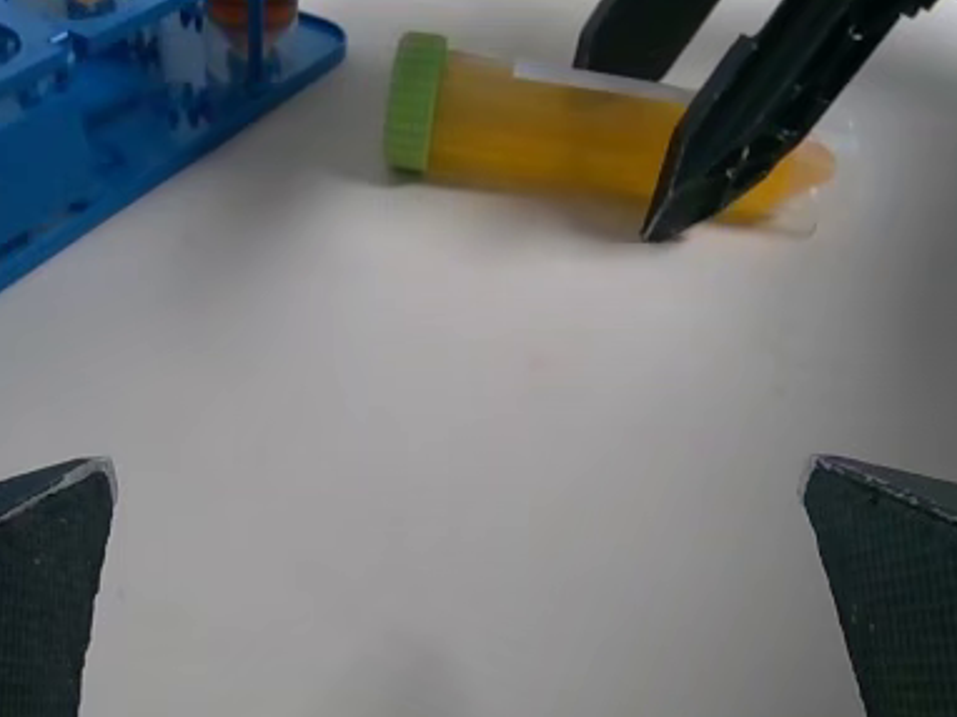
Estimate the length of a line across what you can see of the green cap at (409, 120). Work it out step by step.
Real size ≈ 3.5 cm
Edge pixels: (401, 168), (425, 32)
Size in the image = √((425 − 401)² + (168 − 32)²) = 138 px
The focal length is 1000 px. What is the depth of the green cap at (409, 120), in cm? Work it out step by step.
Depth = focal length × real size ÷ size in the image = 1000 × 3.5 ÷ 138 = 25.4 cm
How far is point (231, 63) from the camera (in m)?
0.275
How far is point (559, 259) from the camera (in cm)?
23.3
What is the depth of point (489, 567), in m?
0.166
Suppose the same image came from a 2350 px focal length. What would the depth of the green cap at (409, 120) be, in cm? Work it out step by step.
Depth = focal length × real size ÷ size in the image = 2350 × 3.5 ÷ 138 = 59.6 cm
